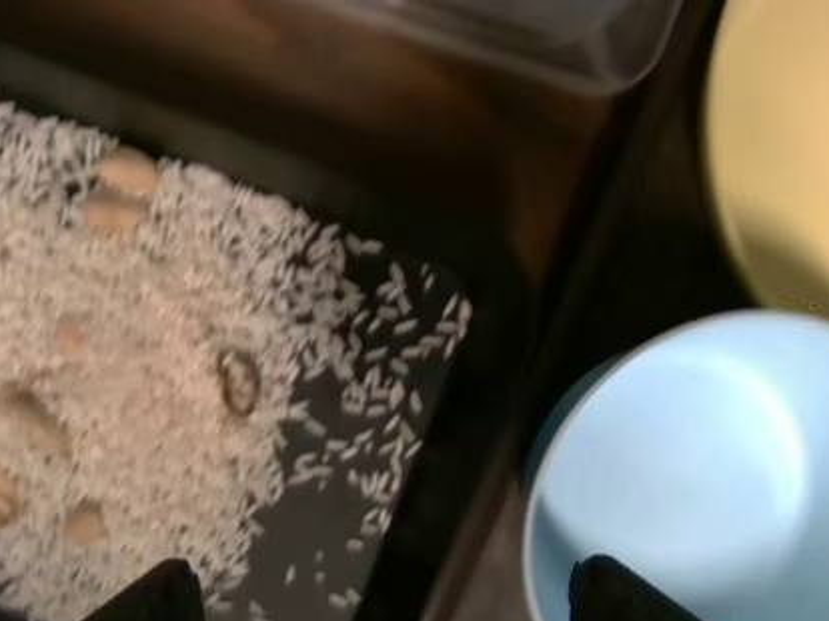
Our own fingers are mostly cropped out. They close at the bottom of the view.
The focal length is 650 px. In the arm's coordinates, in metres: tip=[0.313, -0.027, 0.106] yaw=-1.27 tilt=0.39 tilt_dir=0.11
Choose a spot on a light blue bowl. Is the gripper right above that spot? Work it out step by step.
Light blue bowl: pixel (747, 467)
Where the gripper would land: (350, 441)
Offset right in the image ≈ 0.132 m
Offset up in the image ≈ -0.009 m
Image right, in the arm's axes = (cos(yaw), sin(yaw)) = (cos(-1.27), sin(-1.27)) = (0.296, -0.955)
Image up, in the arm's axes = (-sin(yaw), cos(yaw)) = (0.955, 0.296)
Move = offset right × image right + offset up × image up = 0.132 × (0.296, -0.955) + (-0.009) × (0.955, 0.296) = (0.030, -0.129) m
New position = tip + move = (0.313, -0.027) + (0.030, -0.129) = (0.343, -0.156) m
Length of the move = √(0.030² + (-0.129)²) = 0.132 m
Lined up (within 0.02 m)? 0.132 ≥ 0.02, so no
